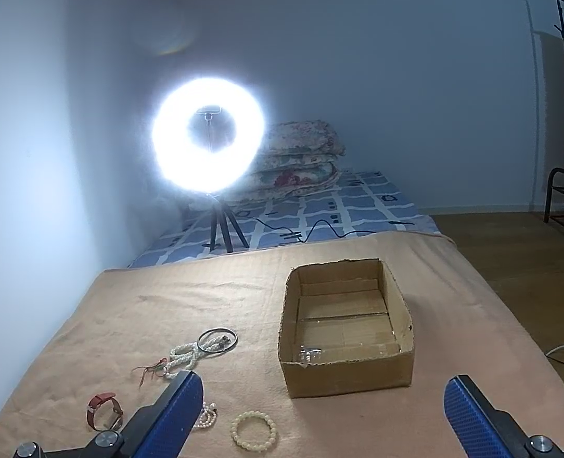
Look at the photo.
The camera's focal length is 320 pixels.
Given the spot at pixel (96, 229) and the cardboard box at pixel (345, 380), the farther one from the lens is the spot at pixel (96, 229).
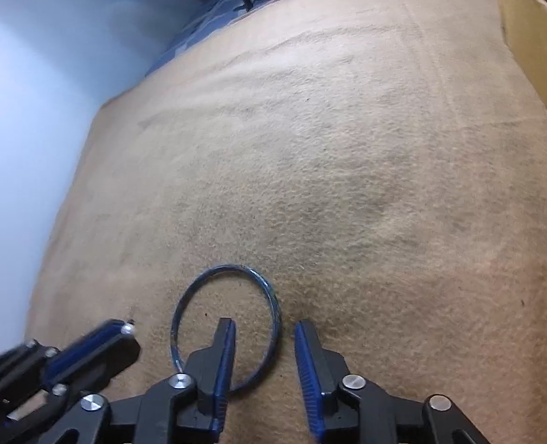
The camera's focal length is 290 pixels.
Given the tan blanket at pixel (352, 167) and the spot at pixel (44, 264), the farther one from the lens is the spot at pixel (44, 264).
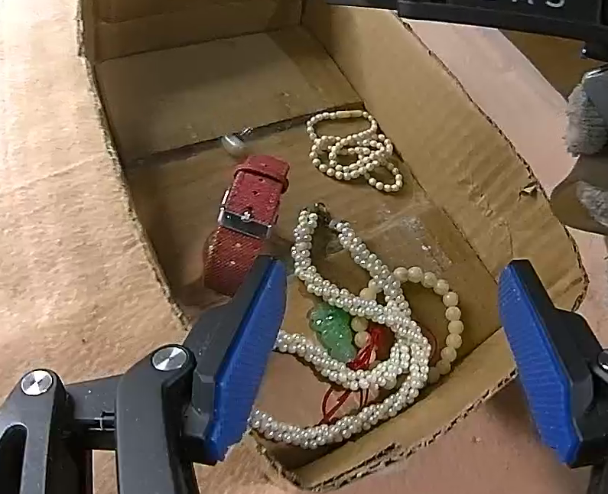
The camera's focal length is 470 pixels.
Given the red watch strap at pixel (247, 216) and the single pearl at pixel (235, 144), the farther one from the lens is the single pearl.
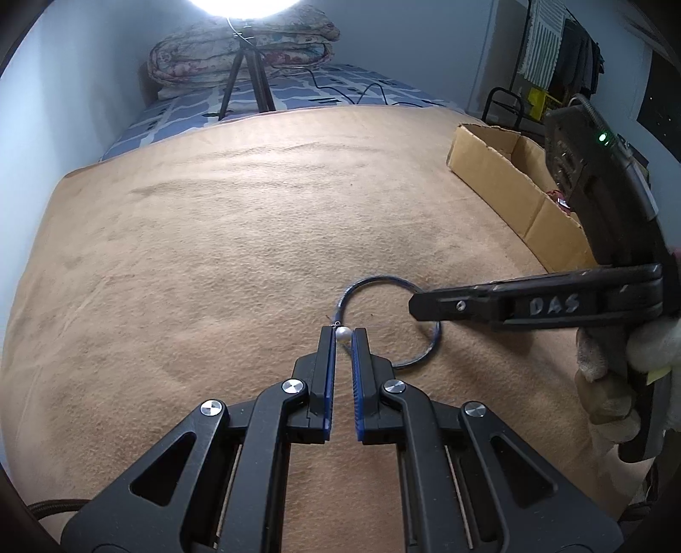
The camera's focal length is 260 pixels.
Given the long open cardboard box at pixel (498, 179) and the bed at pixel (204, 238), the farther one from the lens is the long open cardboard box.
